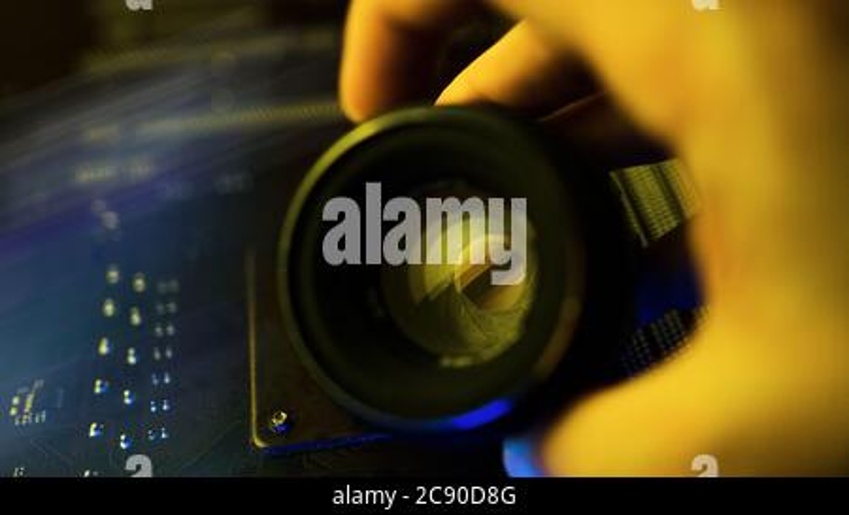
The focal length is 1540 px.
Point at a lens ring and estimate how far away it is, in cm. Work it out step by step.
Location: (404, 368)
Edges: (374, 421), (495, 116)
Span in the image = √((495 − 374)² + (421 − 116)²) = 328 px
True span ≈ 4.9 cm
Distance = focal length × true span / span in the image = 1540 × 4.9 / 328 = 23.0 cm
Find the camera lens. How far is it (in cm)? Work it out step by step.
Location: (453, 297)
Edges: (332, 395), (544, 138)
Span in the image = √((544 − 332)² + (395 − 138)²) = 333 px
True span ≈ 5.1 cm
Distance = focal length × true span / span in the image = 1540 × 5.1 / 333 = 23.6 cm
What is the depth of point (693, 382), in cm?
22.8
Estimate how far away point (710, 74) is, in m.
0.23
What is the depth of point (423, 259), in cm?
25.5
